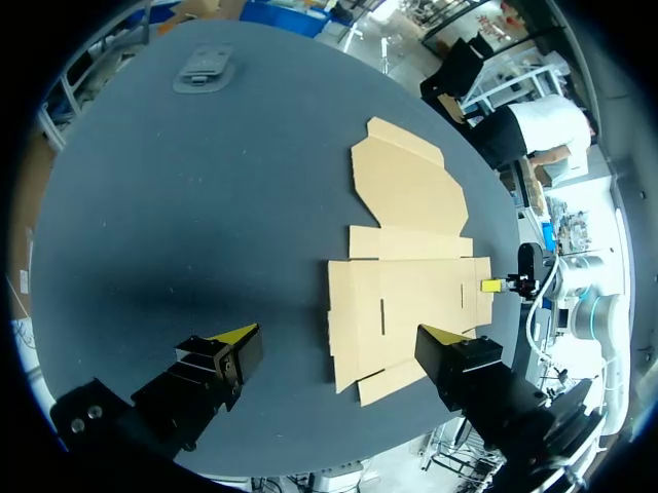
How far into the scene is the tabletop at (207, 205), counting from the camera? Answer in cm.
17.2

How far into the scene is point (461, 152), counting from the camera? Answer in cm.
43.6

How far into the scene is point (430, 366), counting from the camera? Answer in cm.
9.6

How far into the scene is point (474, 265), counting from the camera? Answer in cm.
37.7

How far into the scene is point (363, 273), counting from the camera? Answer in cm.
24.5

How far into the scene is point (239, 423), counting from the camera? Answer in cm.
15.2

